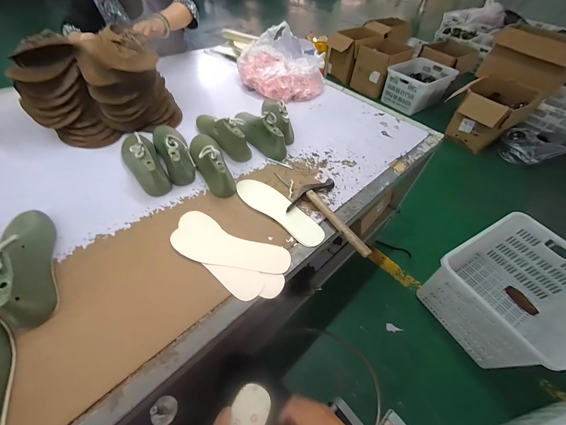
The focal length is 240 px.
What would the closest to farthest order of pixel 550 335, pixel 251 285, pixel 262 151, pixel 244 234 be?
pixel 251 285
pixel 244 234
pixel 262 151
pixel 550 335

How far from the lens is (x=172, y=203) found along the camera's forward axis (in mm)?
591

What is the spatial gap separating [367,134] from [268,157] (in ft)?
1.224

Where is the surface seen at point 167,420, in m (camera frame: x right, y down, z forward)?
(-0.171, 0.308, 0.357)

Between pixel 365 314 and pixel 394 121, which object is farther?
pixel 365 314

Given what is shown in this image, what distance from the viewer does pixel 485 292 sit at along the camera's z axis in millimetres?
1232

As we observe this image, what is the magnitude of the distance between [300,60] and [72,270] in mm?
1022

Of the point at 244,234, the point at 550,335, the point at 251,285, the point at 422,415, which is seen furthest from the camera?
the point at 550,335

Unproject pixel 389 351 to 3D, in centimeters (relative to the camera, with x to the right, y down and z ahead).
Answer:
(46.4, 60.6, 104.6)

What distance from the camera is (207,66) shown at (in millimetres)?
1098

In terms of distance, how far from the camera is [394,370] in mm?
1004

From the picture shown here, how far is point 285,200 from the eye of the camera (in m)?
0.602

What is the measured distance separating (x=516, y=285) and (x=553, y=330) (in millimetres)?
239

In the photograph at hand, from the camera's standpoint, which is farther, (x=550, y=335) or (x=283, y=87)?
(x=550, y=335)

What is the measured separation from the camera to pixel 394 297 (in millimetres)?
1186

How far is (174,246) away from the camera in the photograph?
50.3 cm

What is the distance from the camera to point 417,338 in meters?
1.062

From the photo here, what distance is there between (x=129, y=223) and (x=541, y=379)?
1.600m

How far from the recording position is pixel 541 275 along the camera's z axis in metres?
1.151

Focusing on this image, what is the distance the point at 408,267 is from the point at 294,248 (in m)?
1.117

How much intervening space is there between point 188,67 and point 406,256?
1478 mm

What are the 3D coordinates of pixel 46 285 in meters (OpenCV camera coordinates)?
(-0.415, 0.127, 0.421)

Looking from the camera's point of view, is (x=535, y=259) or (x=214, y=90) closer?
(x=214, y=90)
